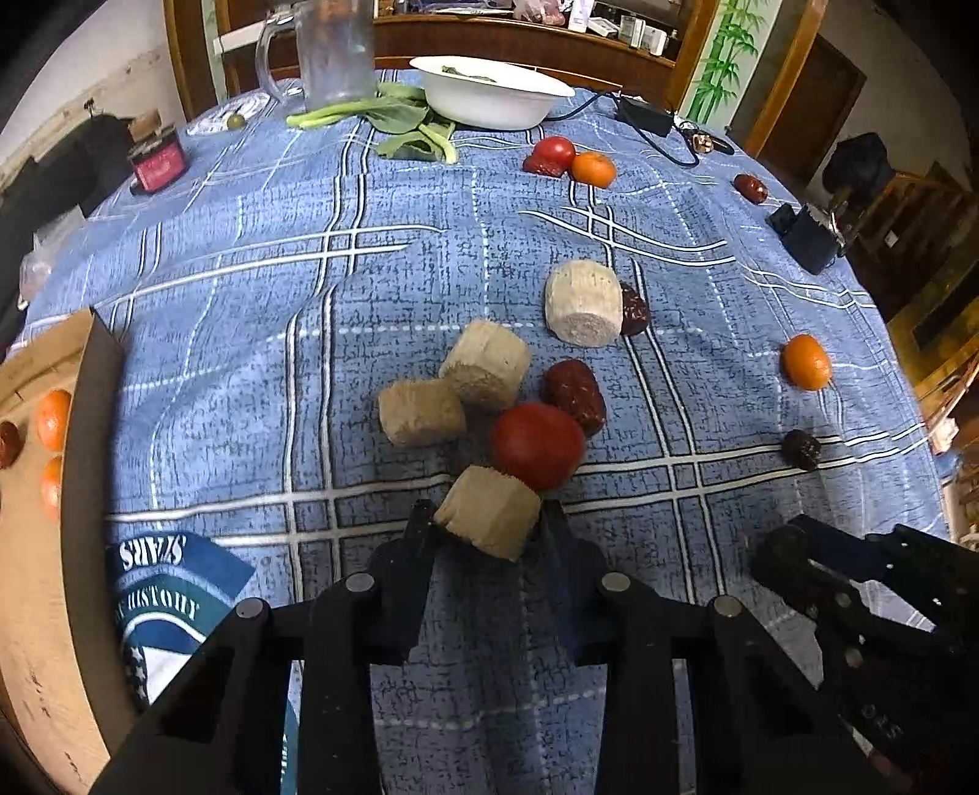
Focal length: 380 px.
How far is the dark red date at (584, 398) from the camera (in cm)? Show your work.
Physical size ≈ 2.8 cm
Edge pixels: (549, 369), (606, 416)
Size in pixels = √((606 - 549)² + (416 - 369)²) = 74 px
Distance = focal length · physical size / size in pixels = 380 · 2.8 / 74 = 14.4 cm
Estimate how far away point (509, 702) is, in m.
0.100
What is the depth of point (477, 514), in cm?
10.5
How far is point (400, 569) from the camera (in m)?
0.084
